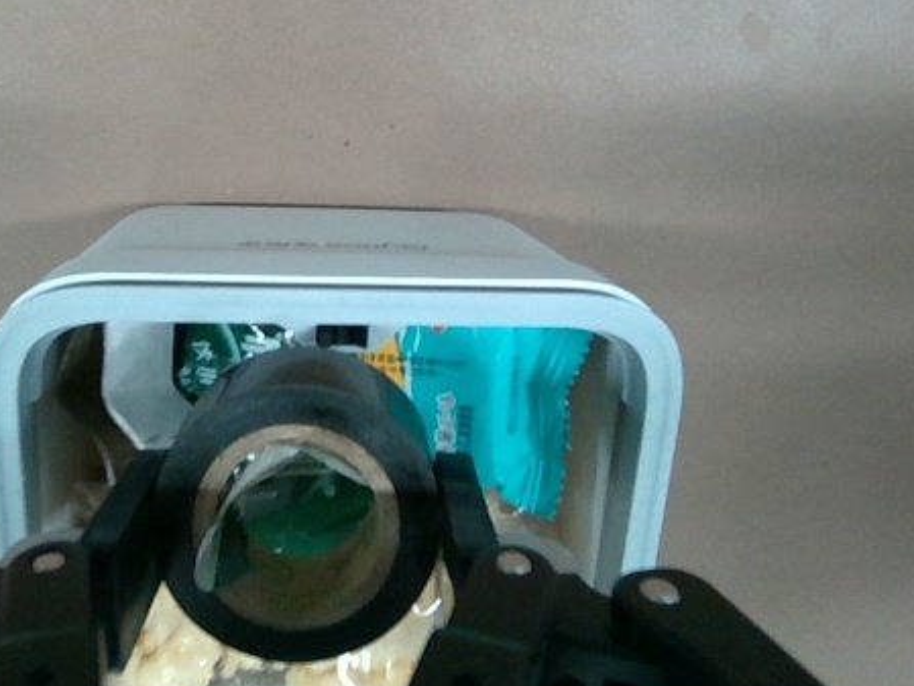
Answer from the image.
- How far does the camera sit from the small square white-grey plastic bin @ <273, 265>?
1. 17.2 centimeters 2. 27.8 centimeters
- 1. 17.2 centimeters
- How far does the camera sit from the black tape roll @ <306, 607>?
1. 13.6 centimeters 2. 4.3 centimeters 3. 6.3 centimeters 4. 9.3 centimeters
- 1. 13.6 centimeters
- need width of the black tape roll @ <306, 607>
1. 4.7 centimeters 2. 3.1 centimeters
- 1. 4.7 centimeters
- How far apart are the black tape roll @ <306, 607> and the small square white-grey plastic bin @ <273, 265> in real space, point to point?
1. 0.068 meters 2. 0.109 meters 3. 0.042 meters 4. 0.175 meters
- 1. 0.068 meters
